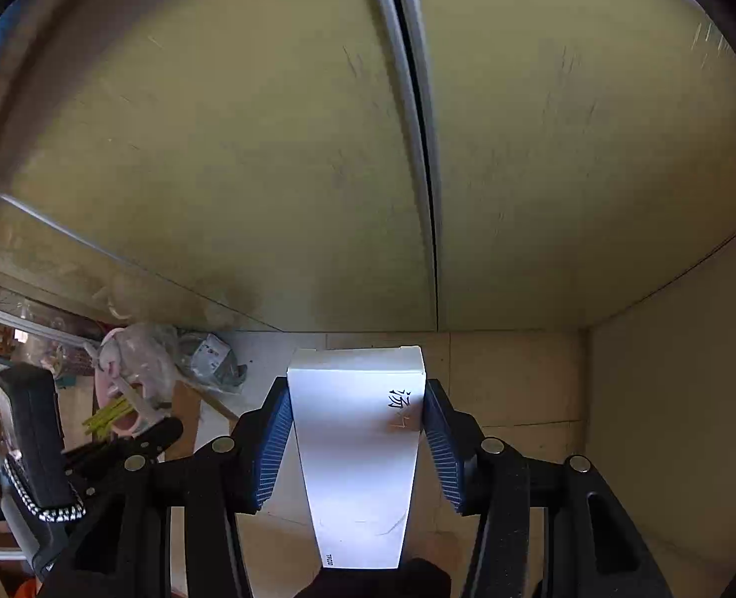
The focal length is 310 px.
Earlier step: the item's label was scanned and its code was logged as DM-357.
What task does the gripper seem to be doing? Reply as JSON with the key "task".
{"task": "holding or moving a white box"}
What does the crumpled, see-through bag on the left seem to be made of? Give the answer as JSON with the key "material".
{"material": "plastic"}
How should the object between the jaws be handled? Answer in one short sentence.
Grip it gently by its sides so the thin cardboard isn't crushed.
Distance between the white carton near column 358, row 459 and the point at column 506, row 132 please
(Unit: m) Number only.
0.147
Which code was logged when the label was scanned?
DM-357
